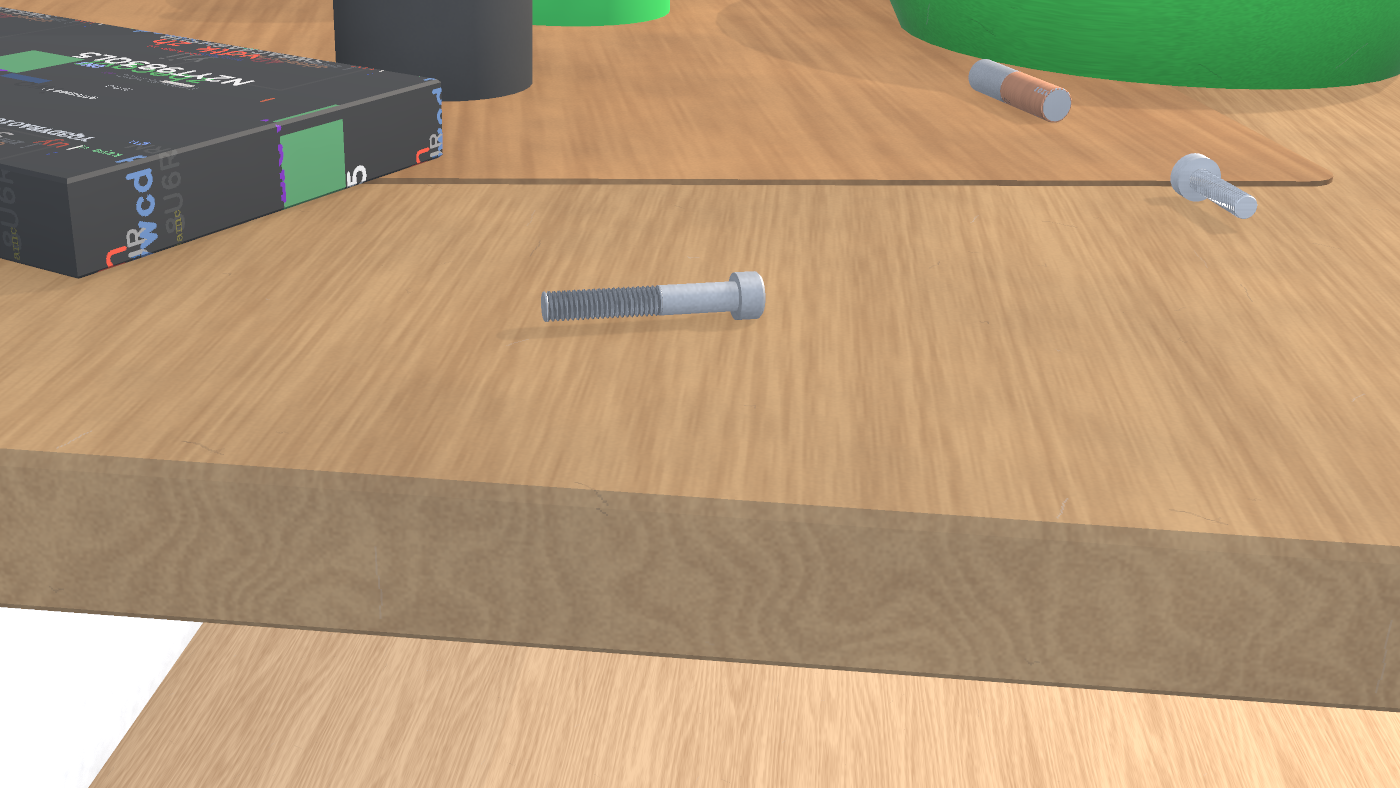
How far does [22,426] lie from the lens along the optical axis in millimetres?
250

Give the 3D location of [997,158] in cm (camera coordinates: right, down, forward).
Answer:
(8.1, -6.4, 42.9)

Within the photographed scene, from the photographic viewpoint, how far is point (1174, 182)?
0.402 m

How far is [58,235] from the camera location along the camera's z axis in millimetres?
308

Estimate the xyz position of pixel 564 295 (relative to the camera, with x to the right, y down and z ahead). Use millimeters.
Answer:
(-25, -19, 297)

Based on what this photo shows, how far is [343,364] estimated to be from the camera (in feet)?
0.917

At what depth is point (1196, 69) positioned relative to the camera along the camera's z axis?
524 mm

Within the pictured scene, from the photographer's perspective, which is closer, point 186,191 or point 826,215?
point 186,191

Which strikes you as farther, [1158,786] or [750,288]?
[1158,786]

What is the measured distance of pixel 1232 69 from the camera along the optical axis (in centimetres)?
52.3

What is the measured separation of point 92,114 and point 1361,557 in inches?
10.77

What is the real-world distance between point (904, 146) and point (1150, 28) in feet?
0.425

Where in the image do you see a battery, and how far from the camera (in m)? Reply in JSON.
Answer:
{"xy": [1020, 90], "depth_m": 0.479}

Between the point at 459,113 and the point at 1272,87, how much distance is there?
27.4 cm

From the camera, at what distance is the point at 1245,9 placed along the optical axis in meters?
0.505

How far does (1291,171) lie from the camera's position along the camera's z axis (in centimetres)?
43.0

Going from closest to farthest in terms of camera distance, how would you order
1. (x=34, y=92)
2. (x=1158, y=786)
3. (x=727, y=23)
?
(x=34, y=92), (x=727, y=23), (x=1158, y=786)

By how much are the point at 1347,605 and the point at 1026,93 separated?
10.64 inches
